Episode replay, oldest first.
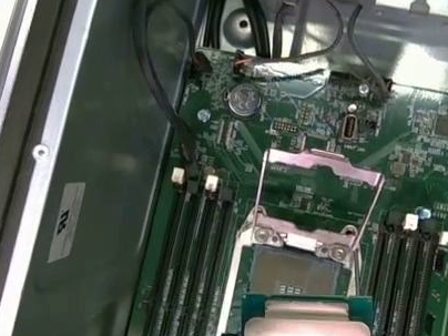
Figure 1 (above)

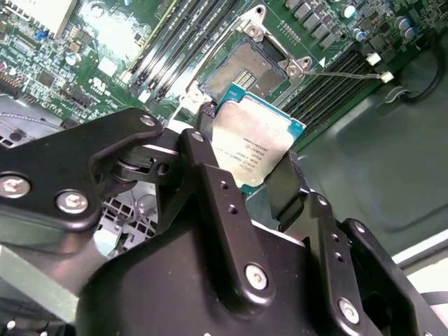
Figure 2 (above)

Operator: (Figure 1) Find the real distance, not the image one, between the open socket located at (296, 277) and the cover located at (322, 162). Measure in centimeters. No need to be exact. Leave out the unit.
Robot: 7
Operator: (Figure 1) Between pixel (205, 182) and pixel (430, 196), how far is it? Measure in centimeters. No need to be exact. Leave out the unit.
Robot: 14
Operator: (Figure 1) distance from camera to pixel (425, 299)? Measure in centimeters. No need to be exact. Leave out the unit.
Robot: 26
